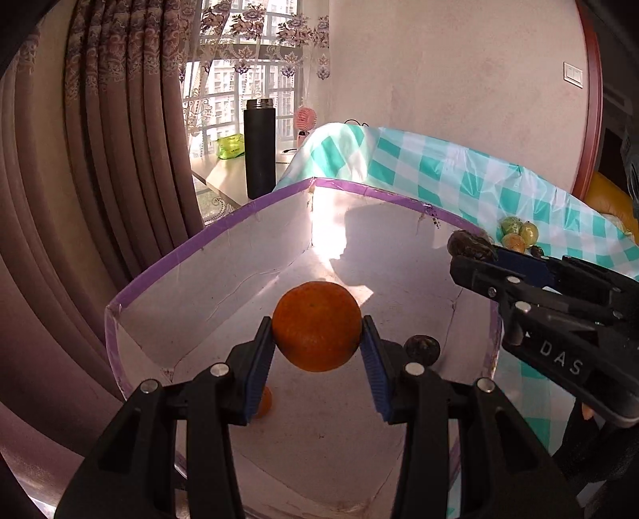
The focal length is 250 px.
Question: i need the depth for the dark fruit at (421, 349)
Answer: 22.2 cm

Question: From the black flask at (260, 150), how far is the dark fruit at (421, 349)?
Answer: 44.1 cm

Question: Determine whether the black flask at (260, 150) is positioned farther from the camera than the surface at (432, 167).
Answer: Nope

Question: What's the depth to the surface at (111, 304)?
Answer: 13.9 cm

